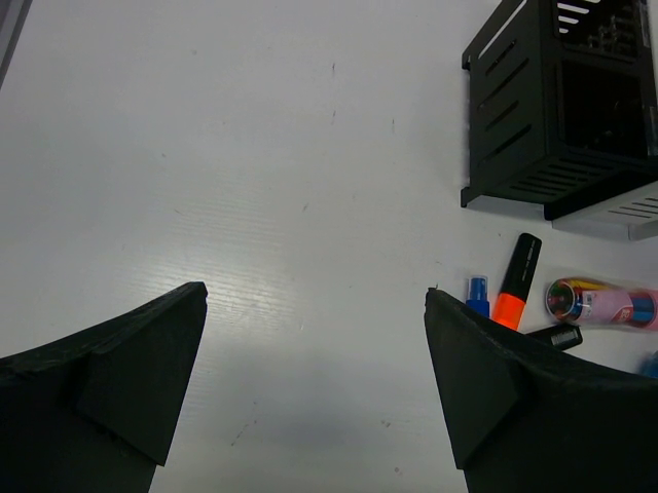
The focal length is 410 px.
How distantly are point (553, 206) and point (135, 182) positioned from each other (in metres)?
0.418

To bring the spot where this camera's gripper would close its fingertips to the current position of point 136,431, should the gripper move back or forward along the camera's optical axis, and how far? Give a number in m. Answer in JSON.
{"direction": "back", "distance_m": 0.052}

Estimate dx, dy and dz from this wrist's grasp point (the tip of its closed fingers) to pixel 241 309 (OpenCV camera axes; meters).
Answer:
(-0.072, 0.036, 0.209)

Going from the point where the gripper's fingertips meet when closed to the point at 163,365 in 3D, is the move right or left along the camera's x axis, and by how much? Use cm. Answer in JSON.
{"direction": "left", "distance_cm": 4.1}

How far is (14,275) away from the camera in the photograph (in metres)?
0.332

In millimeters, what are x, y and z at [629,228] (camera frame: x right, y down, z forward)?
(337, -24, 448)

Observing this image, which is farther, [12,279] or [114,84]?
[114,84]

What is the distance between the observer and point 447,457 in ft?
1.198

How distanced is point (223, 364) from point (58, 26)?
35.8 cm

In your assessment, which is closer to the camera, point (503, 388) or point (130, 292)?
point (503, 388)

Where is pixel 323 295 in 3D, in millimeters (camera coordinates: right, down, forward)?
(-5, 42, 375)

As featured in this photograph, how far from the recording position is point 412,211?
1.340 feet

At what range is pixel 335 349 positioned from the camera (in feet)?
1.204

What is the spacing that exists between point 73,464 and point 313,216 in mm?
323

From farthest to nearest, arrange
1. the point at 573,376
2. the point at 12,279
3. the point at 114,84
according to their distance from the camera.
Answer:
the point at 114,84, the point at 12,279, the point at 573,376

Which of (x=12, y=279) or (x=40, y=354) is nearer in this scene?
(x=40, y=354)

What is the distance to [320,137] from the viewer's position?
40.7 centimetres

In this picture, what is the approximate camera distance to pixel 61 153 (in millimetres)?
359

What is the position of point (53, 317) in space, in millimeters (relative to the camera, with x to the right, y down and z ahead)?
(-228, 56, 331)

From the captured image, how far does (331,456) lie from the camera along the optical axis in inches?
13.69

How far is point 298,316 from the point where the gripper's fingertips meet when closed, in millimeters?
223

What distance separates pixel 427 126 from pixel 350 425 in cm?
31.0

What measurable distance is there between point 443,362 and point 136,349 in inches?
3.40

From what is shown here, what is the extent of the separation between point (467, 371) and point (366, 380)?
0.915 feet

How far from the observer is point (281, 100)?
0.408m

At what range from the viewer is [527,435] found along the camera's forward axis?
7.1 cm

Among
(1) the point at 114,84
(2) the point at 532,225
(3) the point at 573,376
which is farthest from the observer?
(2) the point at 532,225
